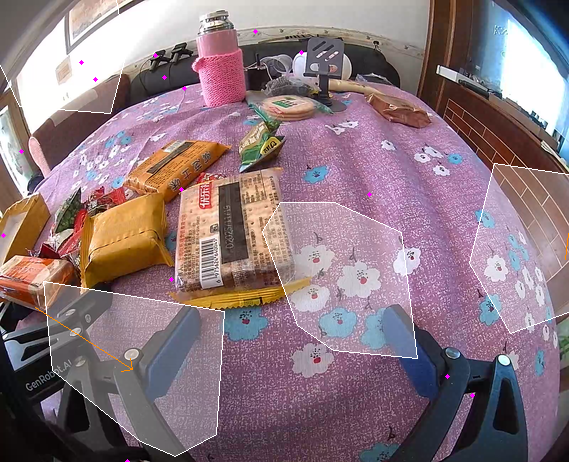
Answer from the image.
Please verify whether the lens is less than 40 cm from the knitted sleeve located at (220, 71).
Yes.
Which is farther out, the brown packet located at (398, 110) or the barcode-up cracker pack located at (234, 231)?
The brown packet lies farther out.
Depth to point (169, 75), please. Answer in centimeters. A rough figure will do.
Roughly 95 cm.
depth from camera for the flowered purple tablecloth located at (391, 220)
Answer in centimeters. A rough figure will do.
Estimated at 15 cm.
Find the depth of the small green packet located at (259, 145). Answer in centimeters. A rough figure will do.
The camera is 18 cm from the small green packet located at (259, 145).
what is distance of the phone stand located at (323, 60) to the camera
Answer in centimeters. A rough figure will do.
25 cm from the camera.
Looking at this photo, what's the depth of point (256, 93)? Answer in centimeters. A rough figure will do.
It's 33 cm away.
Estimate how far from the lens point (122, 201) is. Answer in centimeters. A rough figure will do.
I'd estimate 16 cm.
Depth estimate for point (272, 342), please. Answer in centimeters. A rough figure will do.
It's 11 cm away.
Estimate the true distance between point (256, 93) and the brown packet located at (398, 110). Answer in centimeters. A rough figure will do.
It comes to 25 cm.
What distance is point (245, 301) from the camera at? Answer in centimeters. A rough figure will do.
That's 11 cm.
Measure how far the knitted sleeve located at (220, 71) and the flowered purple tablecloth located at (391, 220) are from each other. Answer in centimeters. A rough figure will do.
roughly 34 cm
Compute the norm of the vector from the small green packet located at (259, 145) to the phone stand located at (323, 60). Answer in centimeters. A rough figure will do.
Straight line: 22 cm.
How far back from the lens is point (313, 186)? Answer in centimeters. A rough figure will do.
That's 18 cm.
